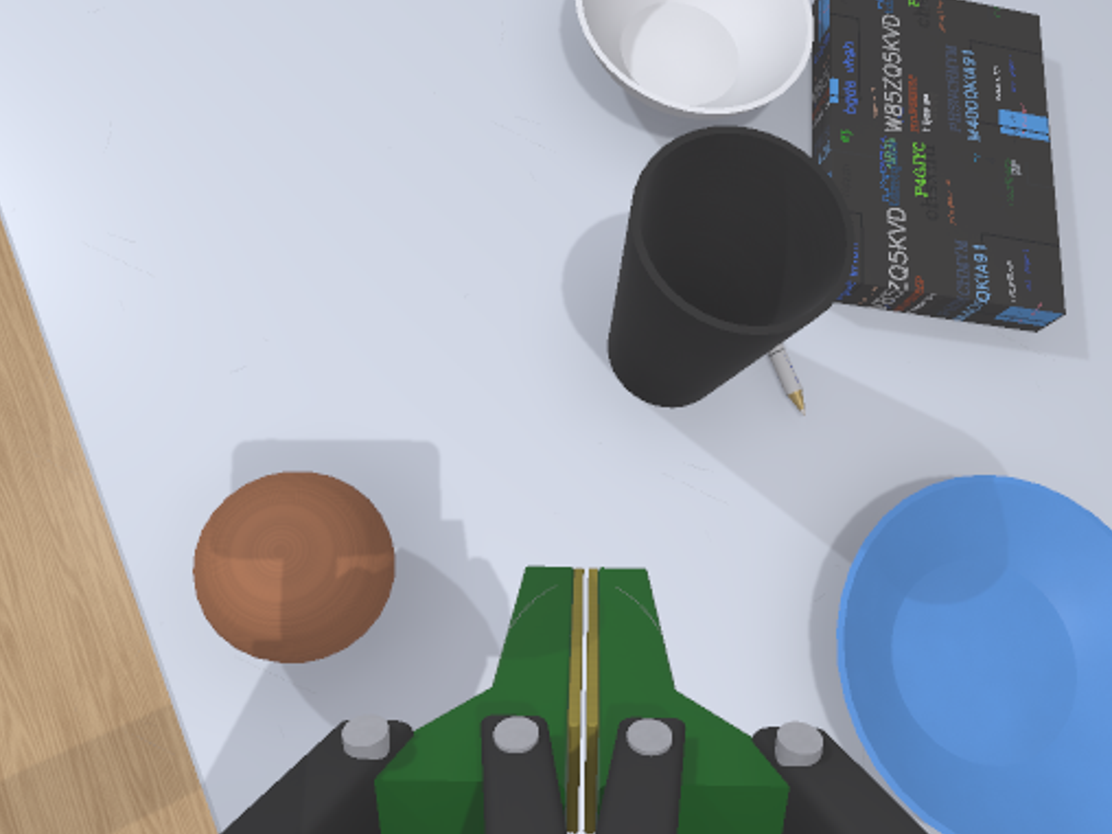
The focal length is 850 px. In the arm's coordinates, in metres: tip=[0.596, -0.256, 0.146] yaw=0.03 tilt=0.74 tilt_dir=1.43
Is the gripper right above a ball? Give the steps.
Ball: at (294, 568)
Going straight down, the gripper lands at: (498, 667)
Error right in the picture ~ -0.068 m
Error up in the picture ~ 0.027 m
Picture right, in the arm's axes = (cos(yaw), sin(yaw)) = (cos(0.03), sin(0.03)) = (1.000, 0.030)
Picture up, in the arm's axes = (-sin(yaw), cos(yaw)) = (-0.030, 1.000)
Move = error right * picture right + error up * picture up = -0.068 * (1.000, 0.030) + 0.027 * (-0.030, 1.000) = (-0.069, 0.025) m
New position = tip + move = (0.596, -0.256) + (-0.069, 0.025) = (0.527, -0.231) m
Length of the move = sqrt((-0.069)**2 + 0.025**2) = 0.073 m
Lined up (within 0.02 m)? 0.073 >= 0.02, so no
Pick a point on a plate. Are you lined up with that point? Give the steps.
Plate: at (1010, 668)
Going straight down, the gripper lands at: (498, 667)
Error right in the picture ~ 0.217 m
Error up in the picture ~ 0.004 m
Picture right, in the arm's axes = (cos(yaw), sin(yaw)) = (cos(0.03), sin(0.03)) = (1.000, 0.030)
Picture up, in the arm's axes = (-sin(yaw), cos(yaw)) = (-0.030, 1.000)
Move = error right * picture right + error up * picture up = 0.217 * (1.000, 0.030) + 0.004 * (-0.030, 1.000) = (0.217, 0.011) m
New position = tip + move = (0.596, -0.256) + (0.217, 0.011) = (0.813, -0.245) m
Length of the move = sqrt(0.217**2 + 0.011**2) = 0.217 m
Lined up (within 0.02 m)? 0.217 >= 0.02, so no
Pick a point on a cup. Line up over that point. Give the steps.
Cup: at (725, 257)
Going straight down, the gripper lands at: (498, 667)
Error right in the picture ~ 0.083 m
Error up in the picture ~ 0.164 m
Picture right, in the arm's axes = (cos(yaw), sin(yaw)) = (cos(0.03), sin(0.03)) = (1.000, 0.030)
Picture up, in the arm's axes = (-sin(yaw), cos(yaw)) = (-0.030, 1.000)
Move = error right * picture right + error up * picture up = 0.083 * (1.000, 0.030) + 0.164 * (-0.030, 1.000) = (0.078, 0.166) m
New position = tip + move = (0.596, -0.256) + (0.078, 0.166) = (0.674, -0.090) m
Length of the move = sqrt(0.078**2 + 0.166**2) = 0.183 m
Already lined up (within 0.02 m)? 0.183 >= 0.02, so no
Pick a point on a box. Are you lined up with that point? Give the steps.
Box: at (937, 154)
Going straight down, the gripper lands at: (498, 667)
Error right in the picture ~ 0.197 m
Error up in the picture ~ 0.242 m
Picture right, in the arm's axes = (cos(yaw), sin(yaw)) = (cos(0.03), sin(0.03)) = (1.000, 0.030)
Picture up, in the arm's axes = (-sin(yaw), cos(yaw)) = (-0.030, 1.000)
Move = error right * picture right + error up * picture up = 0.197 * (1.000, 0.030) + 0.242 * (-0.030, 1.000) = (0.190, 0.248) m
New position = tip + move = (0.596, -0.256) + (0.190, 0.248) = (0.786, -0.008) m
Length of the move = sqrt(0.190**2 + 0.248**2) = 0.312 m
Lined up (within 0.02 m)? 0.312 >= 0.02, so no
